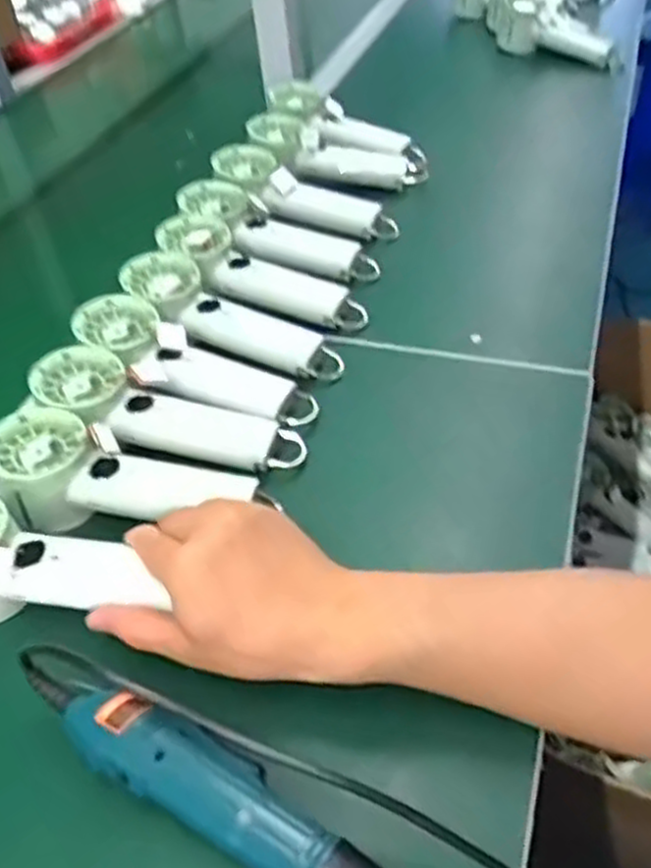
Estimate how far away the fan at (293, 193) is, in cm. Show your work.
Edges: (212, 154), (393, 240)
Real size ≈ 20.3 cm
Apparent size = √((393 − 212)² + (240 − 154)²) = 200 px
Focal length ≈ 780 px
Distance from the camera = focal length × real size / apparent size = 780 × 20.3 / 200 = 79.2 cm
